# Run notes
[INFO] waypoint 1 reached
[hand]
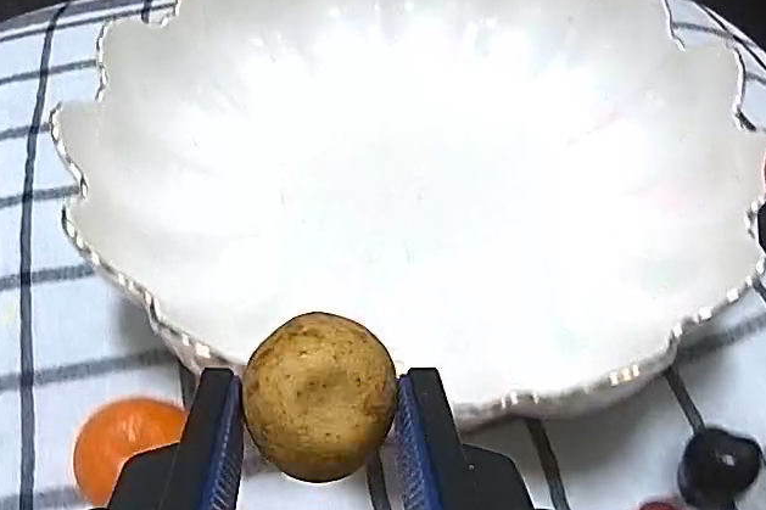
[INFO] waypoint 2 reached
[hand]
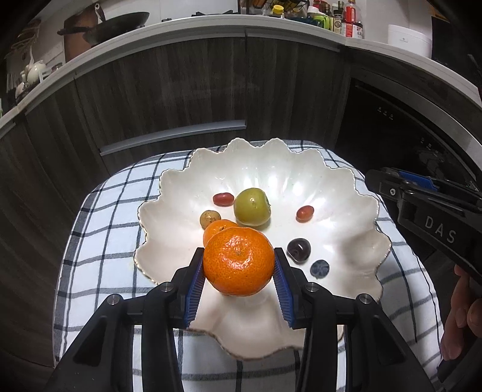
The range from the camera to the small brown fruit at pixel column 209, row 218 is 229 millimeters.
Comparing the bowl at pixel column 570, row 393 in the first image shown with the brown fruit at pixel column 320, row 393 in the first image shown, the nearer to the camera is the brown fruit.
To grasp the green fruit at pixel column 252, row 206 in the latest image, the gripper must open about 44 millimeters.
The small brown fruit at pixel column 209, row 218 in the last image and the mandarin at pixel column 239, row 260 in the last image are 139 millimeters apart.
